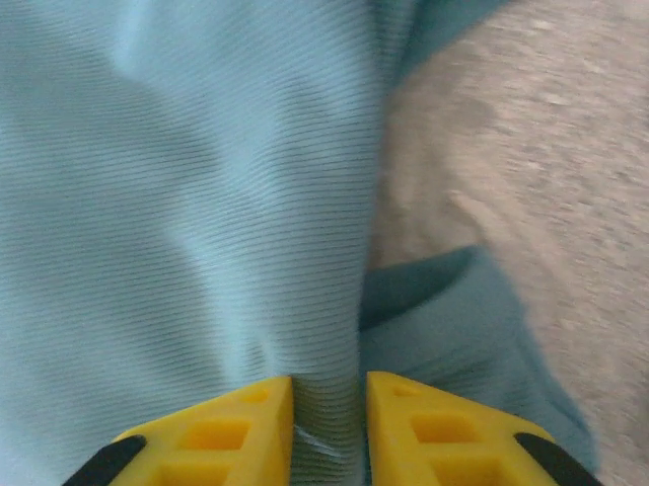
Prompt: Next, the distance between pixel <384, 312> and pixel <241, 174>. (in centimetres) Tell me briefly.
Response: The straight-line distance between pixel <384, 312> and pixel <241, 174> is 6.0 centimetres.

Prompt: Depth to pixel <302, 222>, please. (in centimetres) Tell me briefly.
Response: Pixel <302, 222> sits 9.9 centimetres from the camera.

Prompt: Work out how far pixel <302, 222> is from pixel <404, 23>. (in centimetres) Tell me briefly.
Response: Between pixel <302, 222> and pixel <404, 23>, the distance is 6.7 centimetres.

